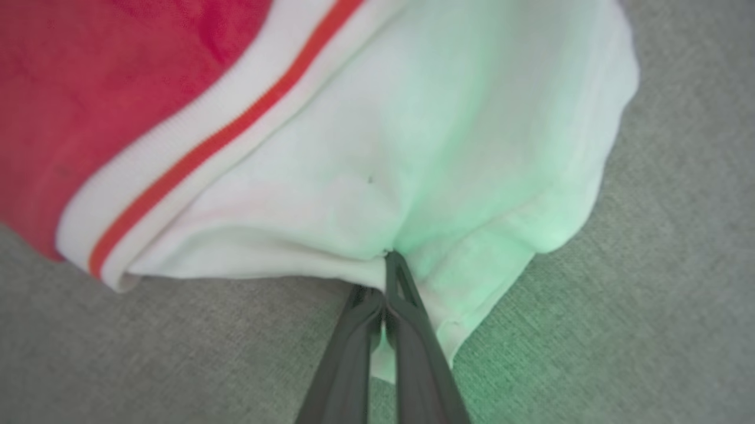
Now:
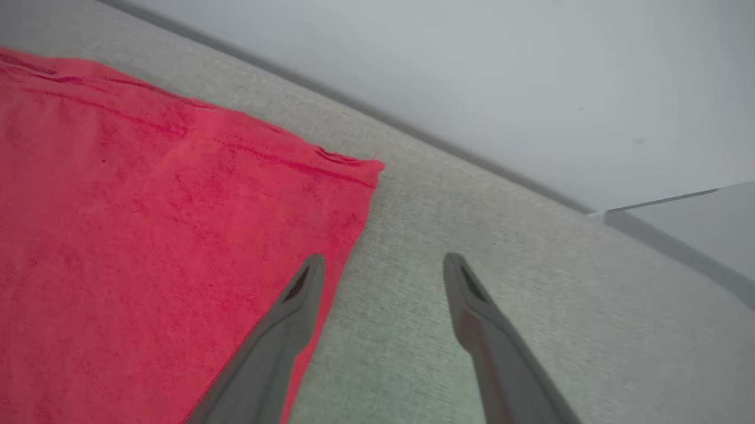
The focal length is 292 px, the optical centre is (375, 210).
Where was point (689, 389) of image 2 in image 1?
out of view
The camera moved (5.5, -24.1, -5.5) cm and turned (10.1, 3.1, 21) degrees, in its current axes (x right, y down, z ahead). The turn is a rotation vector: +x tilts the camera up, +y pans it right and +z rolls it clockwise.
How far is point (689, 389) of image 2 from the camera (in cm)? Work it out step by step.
Match in image 1: out of view, so can't triangulate
Estimated depth ≈ 21.1 cm
